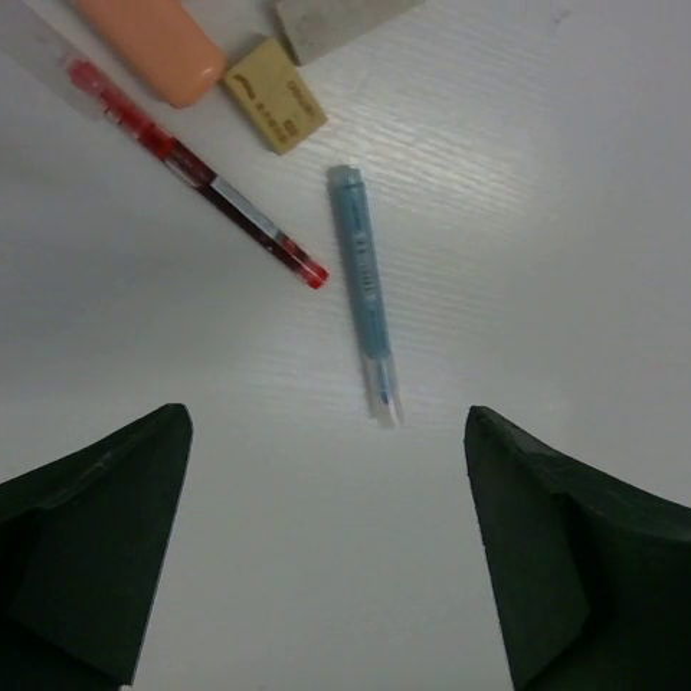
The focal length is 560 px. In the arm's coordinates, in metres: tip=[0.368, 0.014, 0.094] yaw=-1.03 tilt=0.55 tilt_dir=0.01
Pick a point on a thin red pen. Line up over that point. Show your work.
Thin red pen: at (88, 78)
Going straight down, the gripper lands at: (267, 307)
Offset right in the image ≈ -0.052 m
Offset up in the image ≈ 0.084 m
Image right, in the arm's axes = (cos(yaw), sin(yaw)) = (cos(-1.03), sin(-1.03)) = (0.515, -0.857)
Image up, in the arm's axes = (-sin(yaw), cos(yaw)) = (0.857, 0.515)
Move = offset right × image right + offset up × image up = -0.052 × (0.515, -0.857) + 0.084 × (0.857, 0.515) = (0.045, 0.088) m
New position = tip + move = (0.368, 0.014) + (0.045, 0.088) = (0.413, 0.102) m
Distance to move = √(0.045² + 0.088²) = 0.099 m
Lined up before the move (within 0.02 m)? 0.099 ≥ 0.02, so no
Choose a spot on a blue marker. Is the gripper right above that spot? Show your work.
Blue marker: at (347, 187)
Going straight down, the gripper lands at: (267, 307)
Offset right in the image ≈ 0.032 m
Offset up in the image ≈ 0.046 m
Image right, in the arm's axes = (cos(yaw), sin(yaw)) = (cos(-1.03), sin(-1.03)) = (0.515, -0.857)
Image up, in the arm's axes = (-sin(yaw), cos(yaw)) = (0.857, 0.515)
Move = offset right × image right + offset up × image up = 0.032 × (0.515, -0.857) + 0.046 × (0.857, 0.515) = (0.056, -0.004) m
New position = tip + move = (0.368, 0.014) + (0.056, -0.004) = (0.424, 0.010) m
Distance to move = √(0.056² + (-0.004)²) = 0.056 m
Lined up (within 0.02 m)? 0.056 ≥ 0.02, so no
